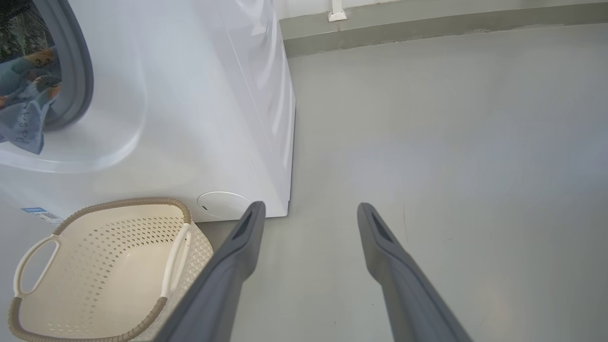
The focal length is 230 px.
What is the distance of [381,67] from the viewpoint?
0.786 m

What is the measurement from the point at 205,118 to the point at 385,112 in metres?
0.501

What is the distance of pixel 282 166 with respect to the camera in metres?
0.457

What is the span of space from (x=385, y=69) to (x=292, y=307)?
74.3 centimetres

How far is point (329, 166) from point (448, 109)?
13.69 inches

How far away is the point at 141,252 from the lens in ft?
1.666

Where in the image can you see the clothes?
(23,109)

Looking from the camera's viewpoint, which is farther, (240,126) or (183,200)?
(183,200)

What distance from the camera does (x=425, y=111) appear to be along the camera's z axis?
0.609 metres

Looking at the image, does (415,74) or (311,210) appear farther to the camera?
(415,74)

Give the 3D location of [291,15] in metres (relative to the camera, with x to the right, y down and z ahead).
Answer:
(-0.055, -0.627, 0.940)

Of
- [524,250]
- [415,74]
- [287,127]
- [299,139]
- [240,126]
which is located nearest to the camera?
[240,126]

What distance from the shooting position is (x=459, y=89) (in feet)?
2.097

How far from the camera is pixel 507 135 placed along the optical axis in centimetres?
51.1

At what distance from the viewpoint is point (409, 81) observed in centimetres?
70.2

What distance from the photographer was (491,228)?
39.4 cm

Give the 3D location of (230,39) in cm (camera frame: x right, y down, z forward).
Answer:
(-8.2, -14.2, 25.2)

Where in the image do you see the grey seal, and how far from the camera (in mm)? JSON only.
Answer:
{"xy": [79, 71], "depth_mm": 249}

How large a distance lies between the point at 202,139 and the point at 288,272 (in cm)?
27.0
